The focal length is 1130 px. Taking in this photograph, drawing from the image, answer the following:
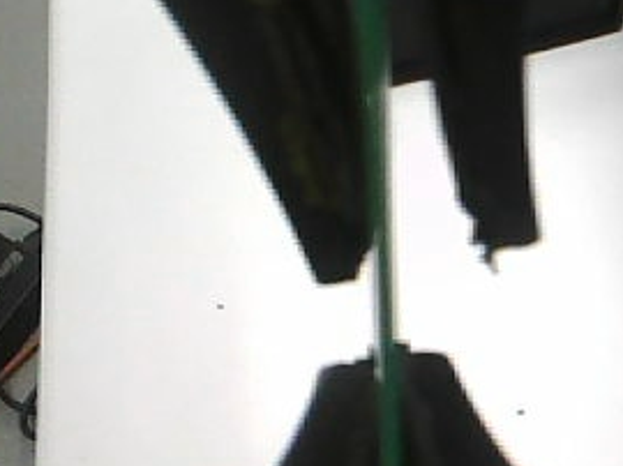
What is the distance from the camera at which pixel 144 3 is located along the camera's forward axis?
0.411 m

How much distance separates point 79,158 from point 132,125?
0.021 m

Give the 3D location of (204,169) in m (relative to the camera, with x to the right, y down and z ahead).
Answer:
(-0.035, -0.021, 0.370)

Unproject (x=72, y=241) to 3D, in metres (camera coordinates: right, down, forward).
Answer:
(-0.077, 0.002, 0.372)

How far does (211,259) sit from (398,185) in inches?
2.44

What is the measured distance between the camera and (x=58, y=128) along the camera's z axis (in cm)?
39.5

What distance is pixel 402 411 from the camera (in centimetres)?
10.2

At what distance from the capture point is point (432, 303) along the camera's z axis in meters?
0.328

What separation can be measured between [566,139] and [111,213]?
0.482ft

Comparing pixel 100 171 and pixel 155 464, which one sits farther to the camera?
pixel 100 171

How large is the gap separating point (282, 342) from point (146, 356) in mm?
42

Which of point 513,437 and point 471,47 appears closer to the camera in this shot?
point 471,47

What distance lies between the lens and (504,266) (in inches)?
12.86

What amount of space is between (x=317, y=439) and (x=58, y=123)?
0.317 m

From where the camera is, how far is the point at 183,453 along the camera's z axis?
32.8 centimetres

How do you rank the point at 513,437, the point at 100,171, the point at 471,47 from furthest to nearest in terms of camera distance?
1. the point at 100,171
2. the point at 513,437
3. the point at 471,47

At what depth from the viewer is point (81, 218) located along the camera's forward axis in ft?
1.230

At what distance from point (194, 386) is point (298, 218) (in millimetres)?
228

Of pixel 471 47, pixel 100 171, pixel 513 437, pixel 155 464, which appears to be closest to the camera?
pixel 471 47

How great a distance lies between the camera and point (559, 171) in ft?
1.100

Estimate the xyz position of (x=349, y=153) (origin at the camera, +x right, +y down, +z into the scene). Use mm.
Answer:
(4, -8, 109)

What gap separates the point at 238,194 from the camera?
36.3 centimetres
